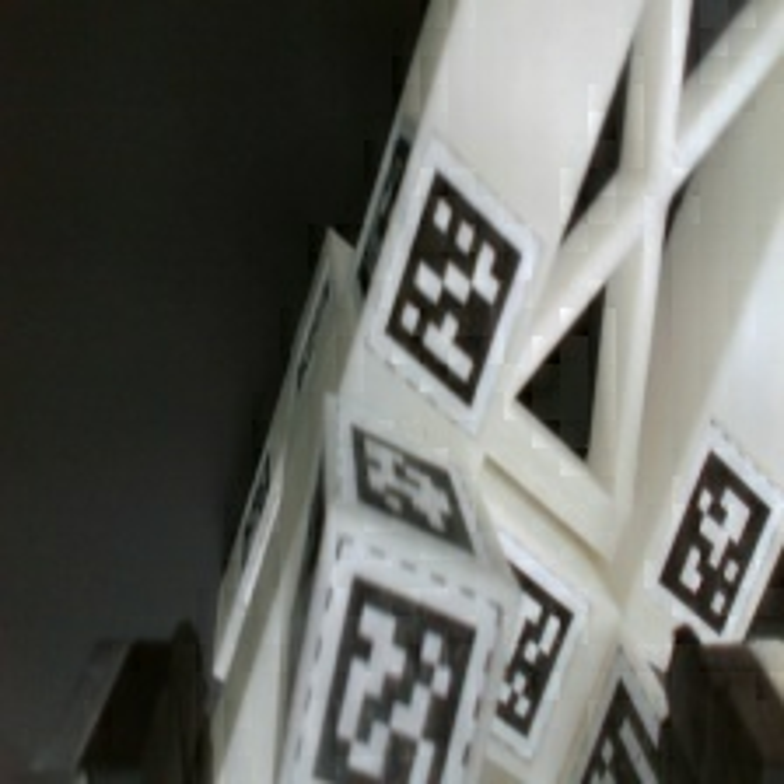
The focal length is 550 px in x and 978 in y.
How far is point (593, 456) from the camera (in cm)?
13.3
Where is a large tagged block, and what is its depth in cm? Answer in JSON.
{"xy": [411, 596], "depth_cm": 7.9}
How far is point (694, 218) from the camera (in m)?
0.132
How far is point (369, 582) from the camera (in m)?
0.078
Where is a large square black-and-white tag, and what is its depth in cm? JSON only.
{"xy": [460, 264], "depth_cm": 10.3}
